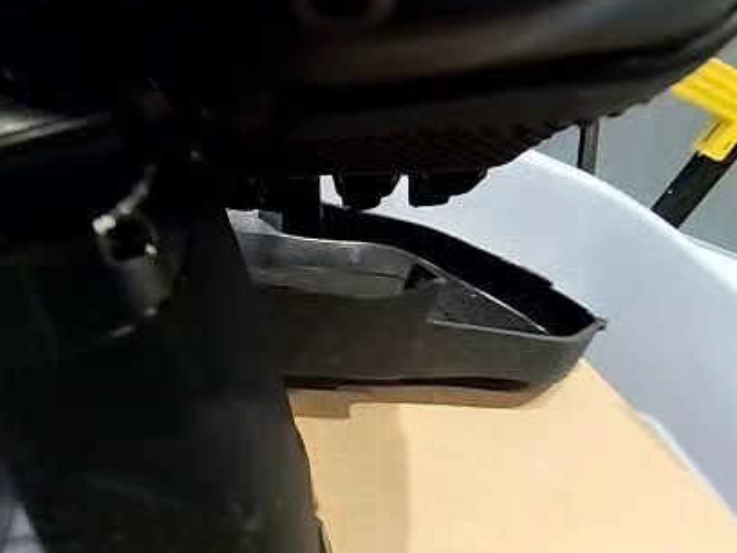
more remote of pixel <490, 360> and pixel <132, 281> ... Pixel <490, 360>
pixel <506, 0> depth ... 5.3 cm
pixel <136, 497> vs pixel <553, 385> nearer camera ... Pixel <136, 497>
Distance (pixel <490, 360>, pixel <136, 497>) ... 14.9 cm
